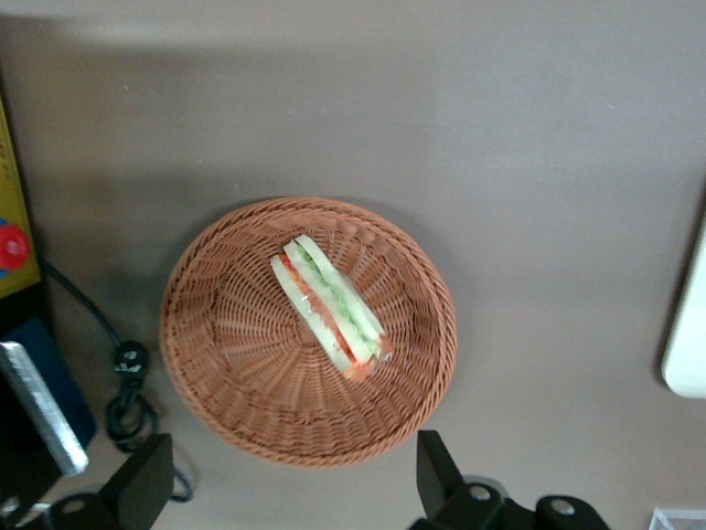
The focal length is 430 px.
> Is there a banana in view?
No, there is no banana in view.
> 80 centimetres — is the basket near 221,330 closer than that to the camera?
yes
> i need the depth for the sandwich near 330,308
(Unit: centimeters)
Looks like 36.9 centimetres.
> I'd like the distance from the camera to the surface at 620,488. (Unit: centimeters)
About 52.6 centimetres.
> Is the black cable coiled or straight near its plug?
The cable is coiled up near its plug.
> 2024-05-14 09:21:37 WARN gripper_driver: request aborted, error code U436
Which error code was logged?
Error code U436
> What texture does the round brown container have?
Woven
